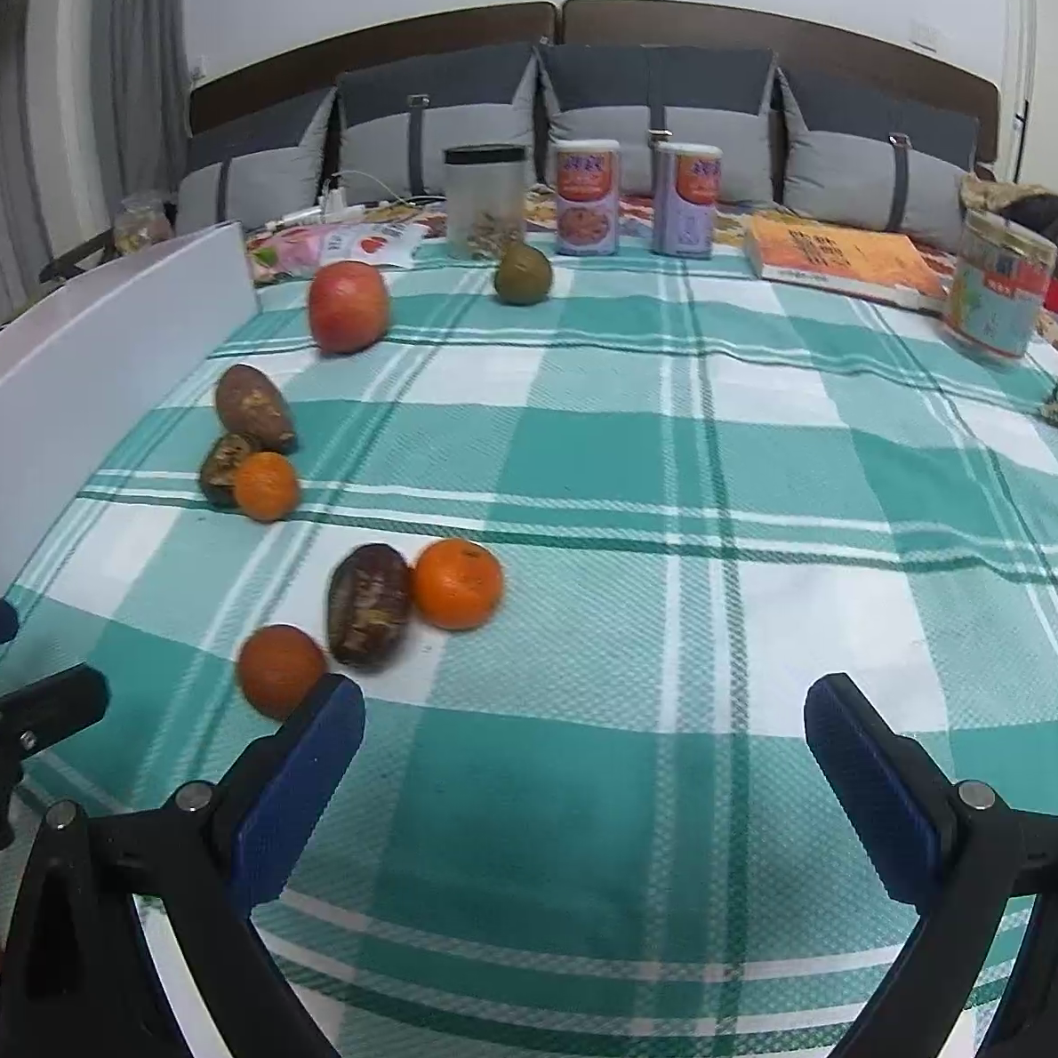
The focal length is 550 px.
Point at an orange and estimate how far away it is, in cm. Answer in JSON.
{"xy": [456, 576], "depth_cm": 17.6}
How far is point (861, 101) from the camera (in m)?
0.914
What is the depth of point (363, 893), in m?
0.119
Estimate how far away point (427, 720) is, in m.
0.161
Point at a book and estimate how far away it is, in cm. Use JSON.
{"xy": [881, 267], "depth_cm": 45.5}
